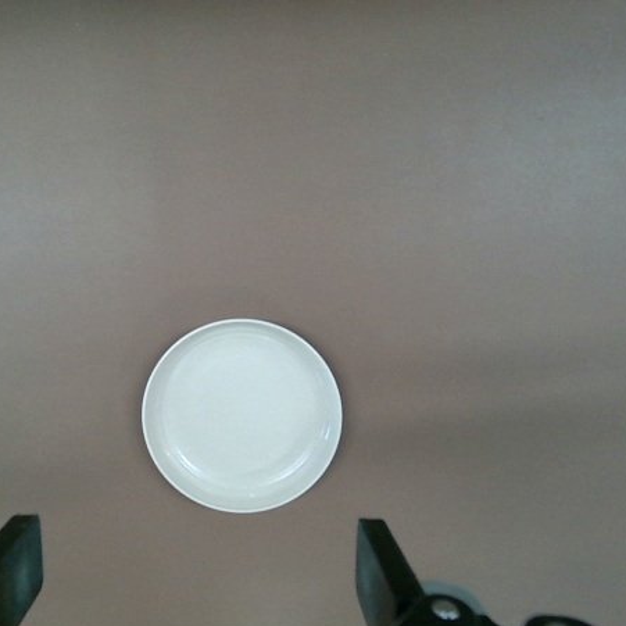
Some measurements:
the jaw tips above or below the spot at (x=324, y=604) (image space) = above
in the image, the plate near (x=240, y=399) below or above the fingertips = above
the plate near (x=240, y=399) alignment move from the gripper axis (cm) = 1.6 to the right and 4.9 down
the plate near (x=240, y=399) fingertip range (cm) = 38.4
